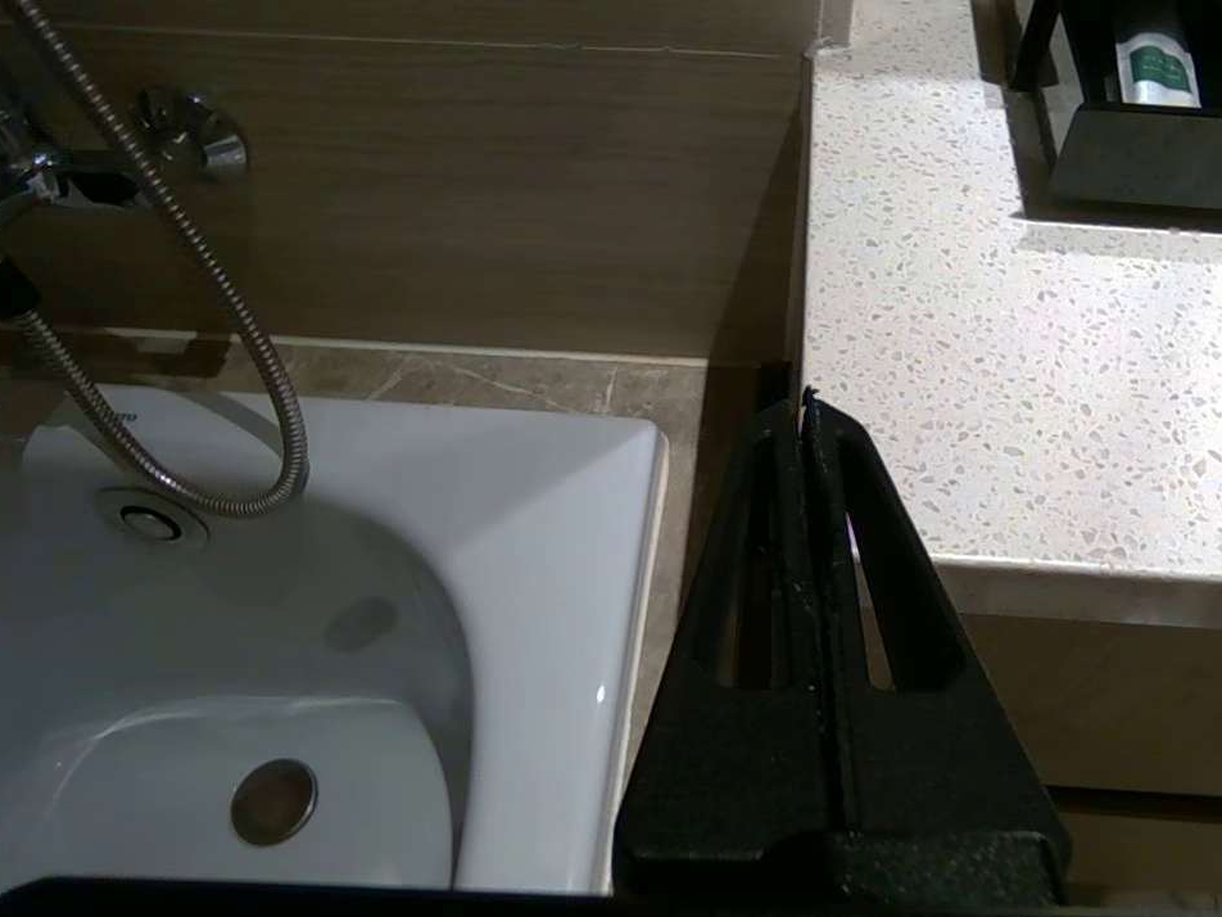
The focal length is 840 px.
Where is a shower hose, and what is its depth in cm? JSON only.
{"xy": [202, 498], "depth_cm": 48.3}
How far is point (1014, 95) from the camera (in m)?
0.426
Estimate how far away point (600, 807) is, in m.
0.412
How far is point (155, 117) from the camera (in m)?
0.435
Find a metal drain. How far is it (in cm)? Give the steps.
Pixel: (276, 794)
Edge pixels: (231, 802), (315, 802)
Size in the image = 315 - 231 = 84 px
Actual size ~ 5.8 cm
Depth = focal length * actual size / size in the image = 840 * 5.8 / 84 = 58.0 cm
